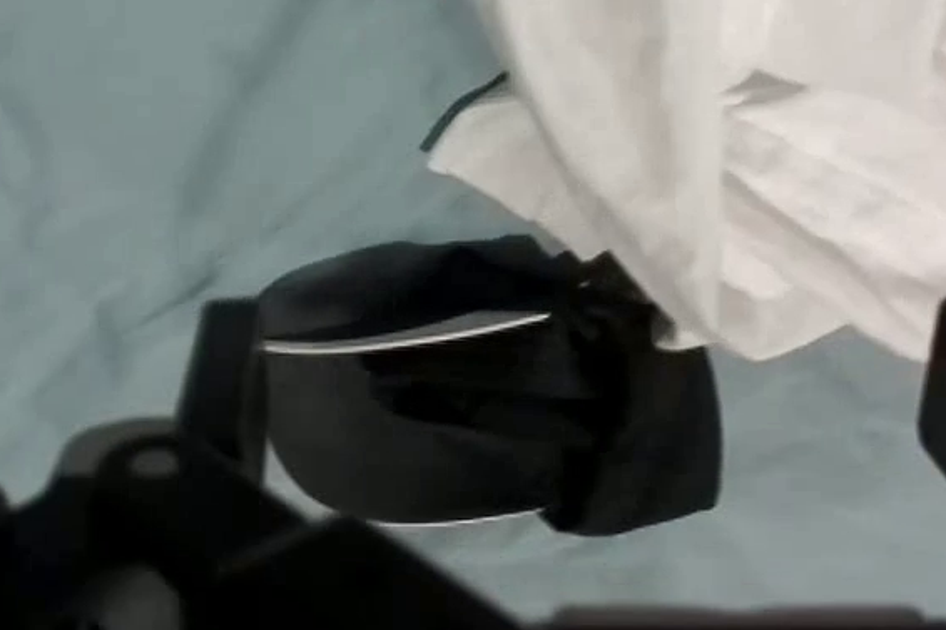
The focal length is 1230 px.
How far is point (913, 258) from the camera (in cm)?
39.5
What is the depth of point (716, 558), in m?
0.71
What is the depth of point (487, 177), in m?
0.52
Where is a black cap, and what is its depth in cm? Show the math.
Location: (467, 398)
Opposite edges: (481, 520), (496, 239)
Apparent size = √((496 − 481)² + (520 − 239)²) = 281 px
Real size ≈ 14.0 cm
Distance = focal length × real size / apparent size = 1230 × 14.0 / 281 = 61.3 cm
